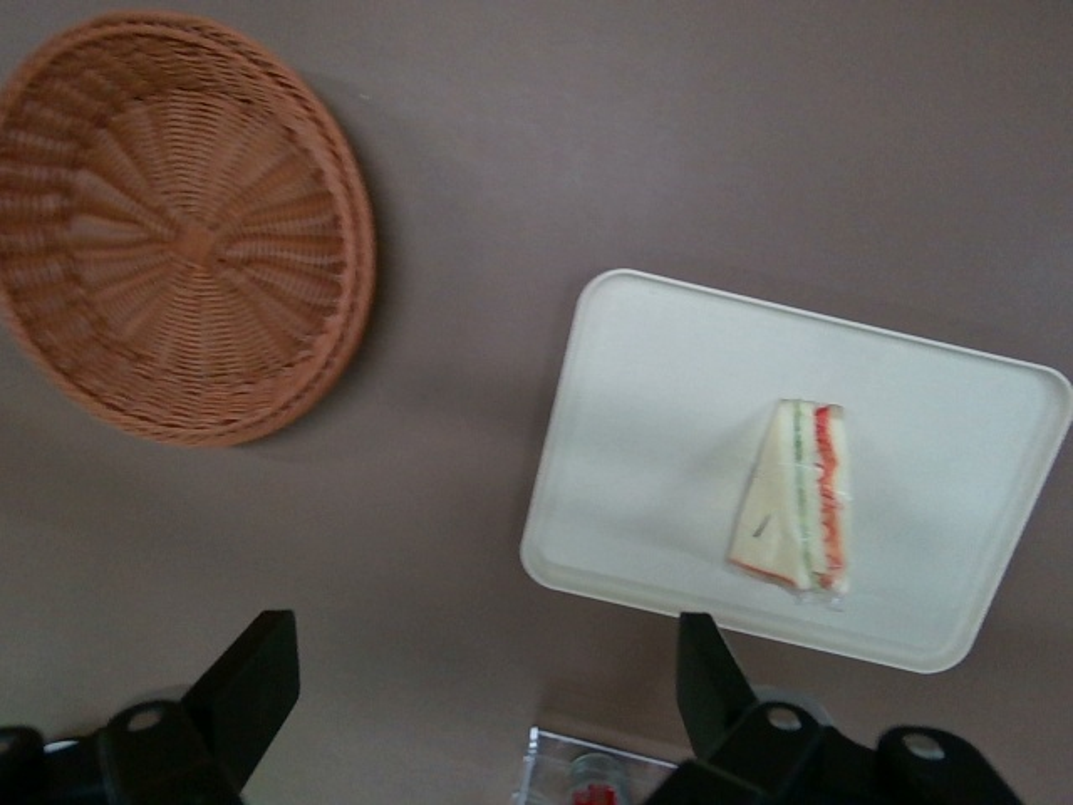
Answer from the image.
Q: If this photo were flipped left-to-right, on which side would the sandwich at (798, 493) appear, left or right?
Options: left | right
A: left
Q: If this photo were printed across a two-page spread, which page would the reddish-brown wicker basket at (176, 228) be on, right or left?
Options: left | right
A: left
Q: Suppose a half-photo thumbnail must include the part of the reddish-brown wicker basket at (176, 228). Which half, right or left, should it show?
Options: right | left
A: left
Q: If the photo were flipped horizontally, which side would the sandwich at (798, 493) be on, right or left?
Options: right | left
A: left
